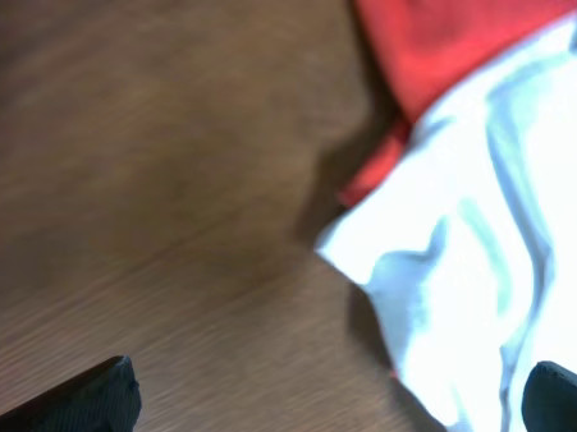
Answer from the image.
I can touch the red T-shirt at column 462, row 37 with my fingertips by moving 4.4 centimetres right, 7.2 centimetres up and 8.3 centimetres forward.
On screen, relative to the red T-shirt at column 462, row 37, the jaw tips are lower.
